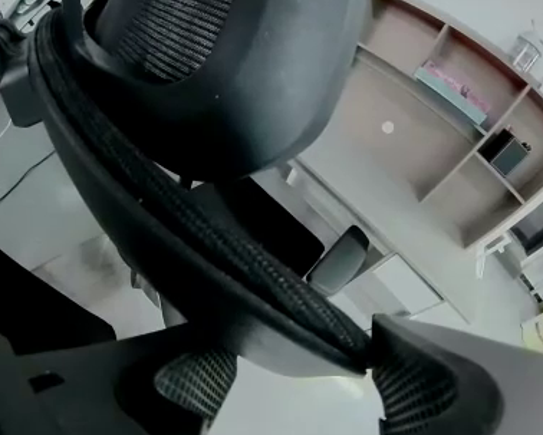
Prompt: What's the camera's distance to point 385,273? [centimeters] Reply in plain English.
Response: Point 385,273 lies at roughly 61.4 cm from the camera.

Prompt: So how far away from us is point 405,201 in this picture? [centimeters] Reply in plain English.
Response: Point 405,201 appears at a camera distance of 70.2 cm.

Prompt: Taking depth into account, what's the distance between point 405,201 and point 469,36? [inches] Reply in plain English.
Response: The direct distance between point 405,201 and point 469,36 works out to 23.8 in.

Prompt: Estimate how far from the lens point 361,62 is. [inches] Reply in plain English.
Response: Relative to the camera, point 361,62 sits at a depth of 29.6 in.

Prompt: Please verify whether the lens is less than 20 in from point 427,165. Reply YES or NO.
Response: NO.

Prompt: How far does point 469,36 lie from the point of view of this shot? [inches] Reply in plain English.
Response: In this image, the depth of point 469,36 is roughly 14.8 in.

